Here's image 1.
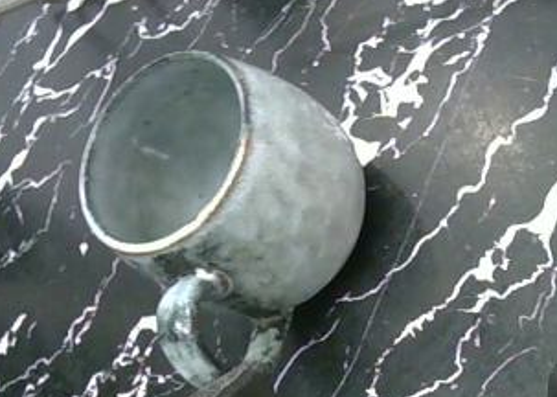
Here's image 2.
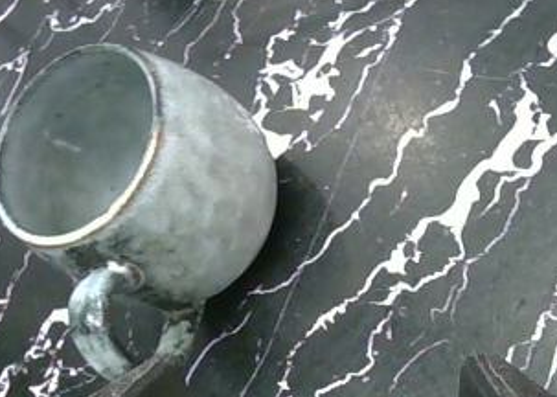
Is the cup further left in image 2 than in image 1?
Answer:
yes
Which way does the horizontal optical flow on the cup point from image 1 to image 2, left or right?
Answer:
left
